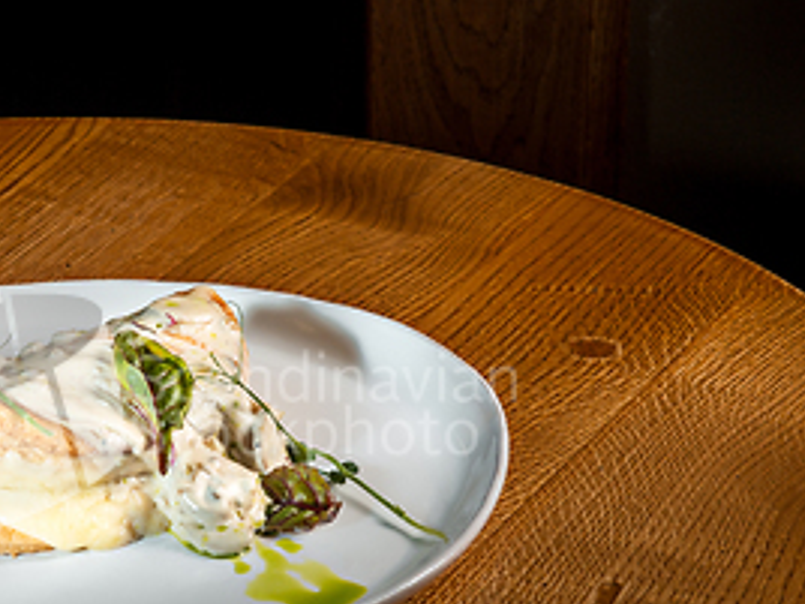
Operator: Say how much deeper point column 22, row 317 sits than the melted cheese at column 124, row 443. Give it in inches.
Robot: 4.8
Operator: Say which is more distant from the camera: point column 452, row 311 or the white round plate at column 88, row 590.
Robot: point column 452, row 311
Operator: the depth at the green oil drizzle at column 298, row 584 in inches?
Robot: 26.2
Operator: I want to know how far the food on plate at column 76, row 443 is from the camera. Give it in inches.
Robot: 27.3
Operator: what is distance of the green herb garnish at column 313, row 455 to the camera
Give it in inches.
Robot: 28.3
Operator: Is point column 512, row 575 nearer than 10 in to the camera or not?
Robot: No.
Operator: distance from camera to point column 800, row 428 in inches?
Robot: 28.9
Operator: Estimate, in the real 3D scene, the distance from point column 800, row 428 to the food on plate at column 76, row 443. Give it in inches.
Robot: 10.0
